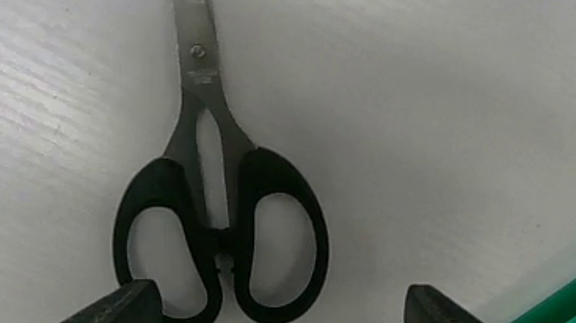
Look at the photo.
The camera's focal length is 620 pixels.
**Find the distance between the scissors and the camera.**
16.2 cm.

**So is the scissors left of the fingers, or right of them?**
Left.

